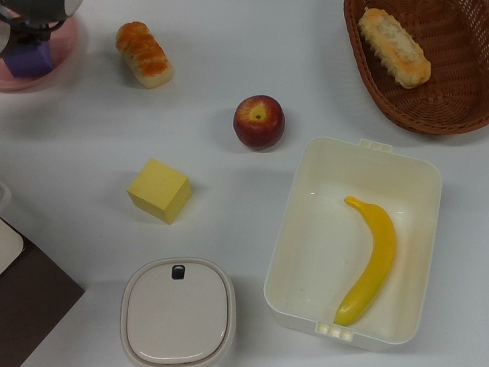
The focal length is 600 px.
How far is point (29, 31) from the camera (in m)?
0.827
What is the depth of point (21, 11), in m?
0.642
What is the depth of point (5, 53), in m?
0.787
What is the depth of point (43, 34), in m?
0.834
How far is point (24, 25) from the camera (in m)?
0.826
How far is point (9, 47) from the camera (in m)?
0.783
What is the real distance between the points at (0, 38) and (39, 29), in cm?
11.8
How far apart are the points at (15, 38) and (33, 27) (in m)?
0.044
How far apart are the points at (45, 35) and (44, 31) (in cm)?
0.7
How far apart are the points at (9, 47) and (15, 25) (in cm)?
3.1
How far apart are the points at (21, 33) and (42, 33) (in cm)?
2.9
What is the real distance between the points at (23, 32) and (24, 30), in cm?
0.9
